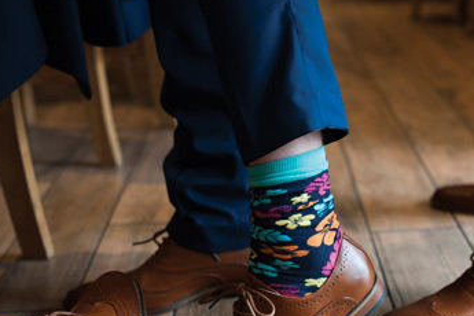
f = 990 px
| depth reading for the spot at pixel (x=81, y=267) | 1.39 meters |
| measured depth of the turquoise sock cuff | 0.99 meters |
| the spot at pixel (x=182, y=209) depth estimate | 1.23 meters |
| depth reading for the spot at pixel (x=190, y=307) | 1.25 meters |
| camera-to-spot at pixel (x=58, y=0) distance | 1.22 meters |
